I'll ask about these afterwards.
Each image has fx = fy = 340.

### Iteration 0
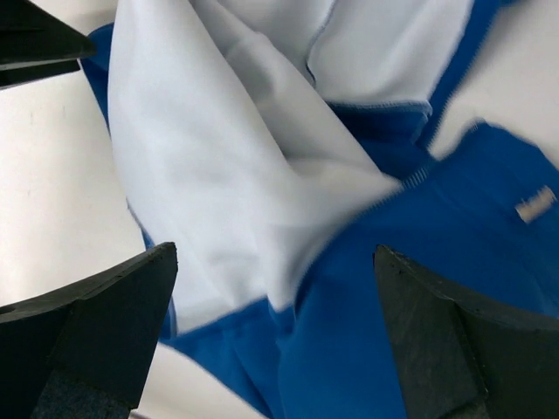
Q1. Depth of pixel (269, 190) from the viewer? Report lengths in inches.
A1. 7.9 inches

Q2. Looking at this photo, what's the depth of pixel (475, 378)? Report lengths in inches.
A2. 2.7 inches

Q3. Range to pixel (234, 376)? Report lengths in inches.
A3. 13.3 inches

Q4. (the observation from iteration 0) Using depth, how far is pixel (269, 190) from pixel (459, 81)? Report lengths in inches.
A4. 6.8 inches

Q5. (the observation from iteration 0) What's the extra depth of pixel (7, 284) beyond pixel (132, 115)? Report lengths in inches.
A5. 10.8 inches


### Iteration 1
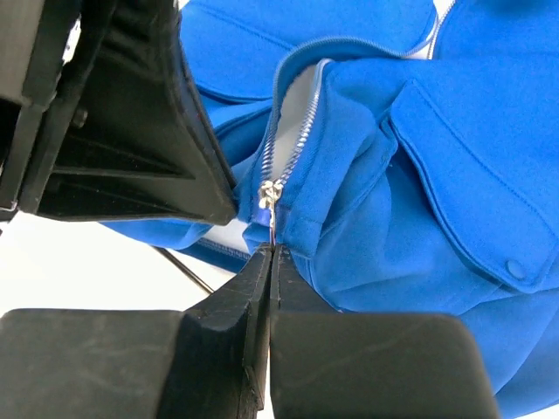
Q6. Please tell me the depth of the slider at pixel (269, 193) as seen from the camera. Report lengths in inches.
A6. 5.9 inches

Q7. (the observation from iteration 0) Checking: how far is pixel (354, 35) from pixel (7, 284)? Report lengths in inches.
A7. 23.0 inches

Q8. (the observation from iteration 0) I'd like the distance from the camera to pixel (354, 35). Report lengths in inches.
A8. 11.0 inches

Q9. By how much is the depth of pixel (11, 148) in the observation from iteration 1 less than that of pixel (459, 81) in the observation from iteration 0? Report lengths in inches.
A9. 6.6 inches

